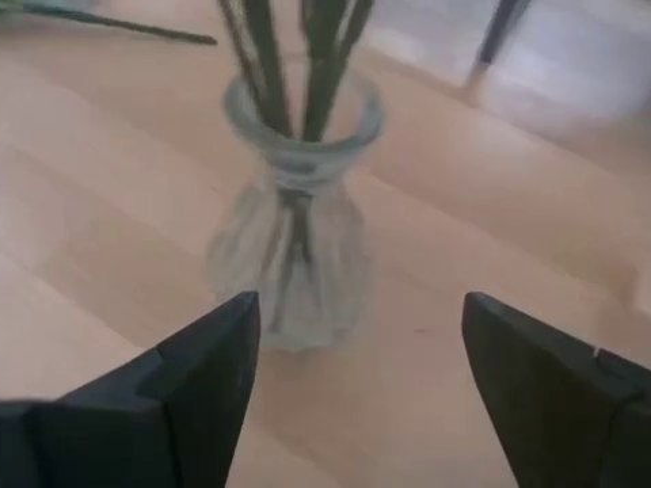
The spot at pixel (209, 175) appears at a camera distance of 23.5 centimetres.
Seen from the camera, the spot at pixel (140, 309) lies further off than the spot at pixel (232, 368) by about 10.9 centimetres.
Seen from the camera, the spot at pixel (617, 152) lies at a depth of 28.3 centimetres.
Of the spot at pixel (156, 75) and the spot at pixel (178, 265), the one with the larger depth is the spot at pixel (156, 75).
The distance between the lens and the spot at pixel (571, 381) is 6.8 centimetres.
